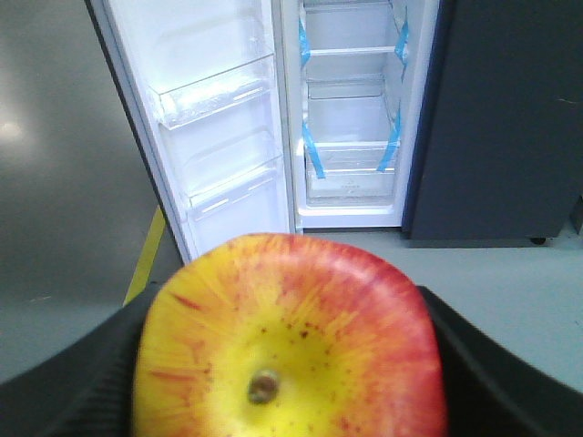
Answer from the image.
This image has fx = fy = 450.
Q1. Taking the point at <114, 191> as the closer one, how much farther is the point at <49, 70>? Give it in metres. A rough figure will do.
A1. About 0.8 metres.

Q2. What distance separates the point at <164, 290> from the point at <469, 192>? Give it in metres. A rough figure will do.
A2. Estimated: 1.4 metres.

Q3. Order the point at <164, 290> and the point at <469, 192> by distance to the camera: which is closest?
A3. The point at <164, 290>, it seems.

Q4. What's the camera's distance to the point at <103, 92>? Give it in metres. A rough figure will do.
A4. 2.4 metres.

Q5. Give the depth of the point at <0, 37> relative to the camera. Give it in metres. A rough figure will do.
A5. 3.1 metres, roughly.

